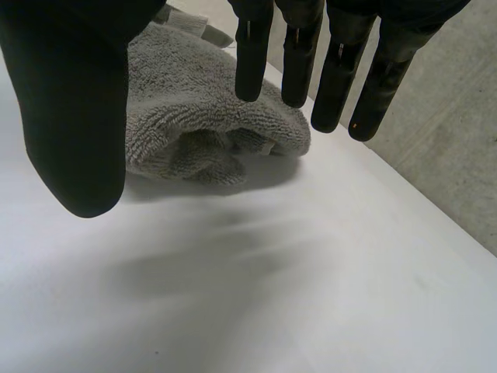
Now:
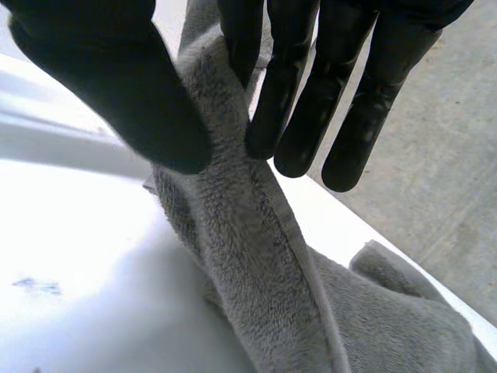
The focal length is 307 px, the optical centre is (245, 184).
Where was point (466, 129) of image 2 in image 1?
[460, 24]
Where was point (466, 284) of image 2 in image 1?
[435, 184]
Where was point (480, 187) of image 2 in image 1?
[463, 88]
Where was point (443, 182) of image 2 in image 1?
[427, 84]
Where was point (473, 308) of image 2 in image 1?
[438, 206]
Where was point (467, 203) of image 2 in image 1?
[448, 105]
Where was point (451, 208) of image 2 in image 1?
[432, 111]
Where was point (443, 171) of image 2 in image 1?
[430, 72]
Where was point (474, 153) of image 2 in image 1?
[463, 51]
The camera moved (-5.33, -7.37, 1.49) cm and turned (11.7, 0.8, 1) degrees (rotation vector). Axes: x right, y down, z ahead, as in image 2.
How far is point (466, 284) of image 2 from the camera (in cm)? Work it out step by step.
Same point in image 1: (435, 184)
Lens distortion: small
Corrected for the turn = (435, 184) rotated by (-11.7, -0.8, -1) degrees = (433, 244)
Disparity in y = 244 - 284 = -40 px
Pixels from centre = 244 - 184 = 60 px
Depth = (focal length · move down - pixels from centre · move ahead) / disparity = (307 · (-7.37) - 60 · 1.49) / (-40) = (-2262.59 - 89.4) / (-40) = -2351.99 / (-40) = 58.8 cm
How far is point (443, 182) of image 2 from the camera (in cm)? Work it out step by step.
Same point in image 1: (427, 84)
Lens distortion: small
Corrected for the turn = (427, 84) rotated by (-11.7, -0.8, -1) degrees = (412, 147)
Disparity in y = 147 - 182 = -35 px
Pixels from centre = 147 - 184 = -37 px
Depth = (focal length · move down - pixels from centre · move ahead) / disparity = (307 · (-7.37) - (-37) · 1.49) / (-35) = (-2262.59 - (-55.13)) / (-35) = -2207.46 / (-35) = 63.1 cm
